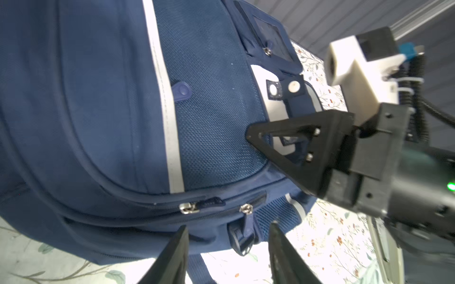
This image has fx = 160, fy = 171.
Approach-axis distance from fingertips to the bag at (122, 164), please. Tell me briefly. About 19 mm.
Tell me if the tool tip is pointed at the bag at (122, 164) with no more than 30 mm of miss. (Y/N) N
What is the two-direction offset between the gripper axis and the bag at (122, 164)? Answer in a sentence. Go 62 mm left and 34 mm up.
